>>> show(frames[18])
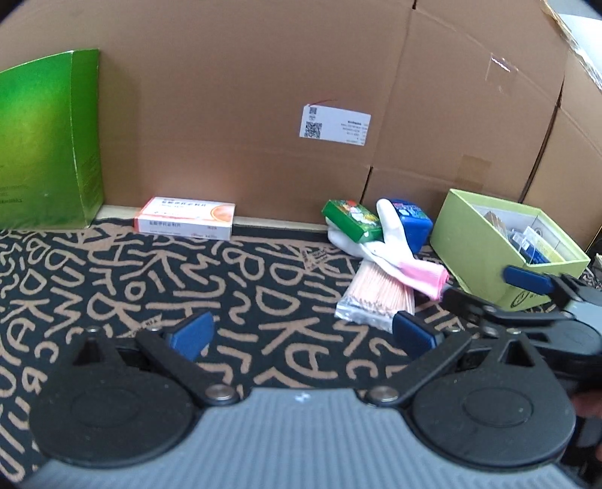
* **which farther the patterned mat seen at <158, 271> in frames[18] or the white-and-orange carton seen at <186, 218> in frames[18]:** The white-and-orange carton.
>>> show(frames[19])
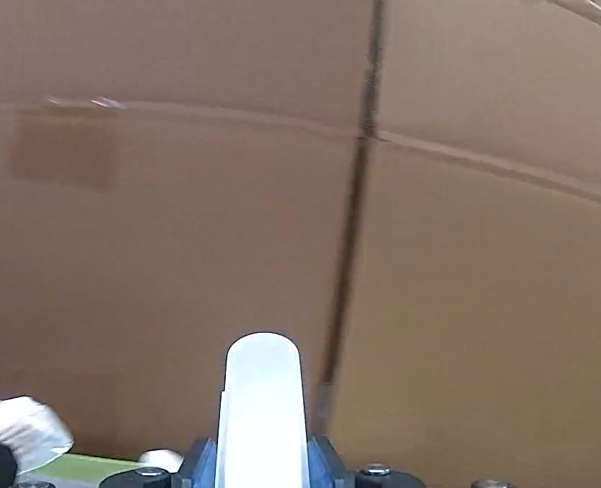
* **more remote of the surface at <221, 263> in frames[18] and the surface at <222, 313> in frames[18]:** The surface at <221, 263> in frames[18].
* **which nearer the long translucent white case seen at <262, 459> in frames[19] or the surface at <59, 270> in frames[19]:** The long translucent white case seen at <262, 459> in frames[19].
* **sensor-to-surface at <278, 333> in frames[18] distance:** 21.9 cm.
